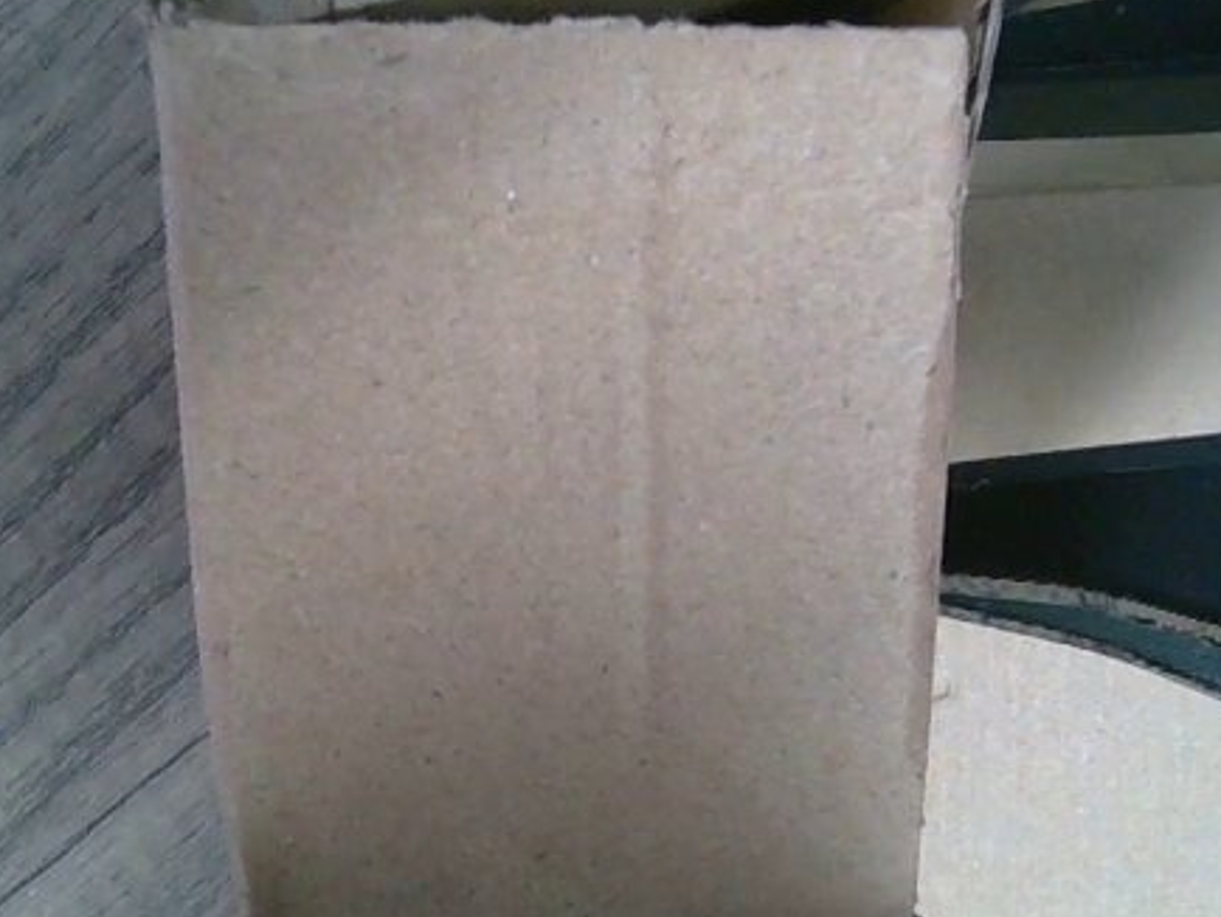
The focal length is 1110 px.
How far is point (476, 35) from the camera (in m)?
0.064
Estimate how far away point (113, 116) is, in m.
0.153
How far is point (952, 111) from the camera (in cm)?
6.8
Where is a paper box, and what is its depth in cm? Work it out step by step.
Location: (561, 271)
Endpoints: (195, 565), (935, 565)
Size in pixels = 935 - 195 = 740 px
Real size: about 4.8 cm
Depth = focal length * real size / size in pixels = 1110 * 4.8 / 740 = 7.2 cm
